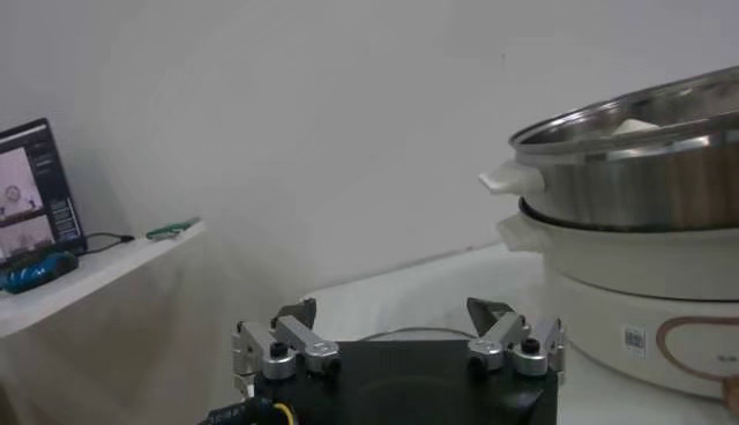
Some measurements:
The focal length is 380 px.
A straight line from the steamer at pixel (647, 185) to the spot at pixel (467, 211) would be 45.3 centimetres long.
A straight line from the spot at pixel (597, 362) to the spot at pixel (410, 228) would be 41.2 centimetres long.
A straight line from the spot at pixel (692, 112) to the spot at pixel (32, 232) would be 106.4 centimetres long.
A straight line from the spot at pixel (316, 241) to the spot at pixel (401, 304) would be 23.8 centimetres long.
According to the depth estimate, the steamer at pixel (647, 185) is 25.7 centimetres from the camera.
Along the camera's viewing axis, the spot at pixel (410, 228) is 72.8 centimetres out.
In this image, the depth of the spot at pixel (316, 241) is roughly 75.4 centimetres.
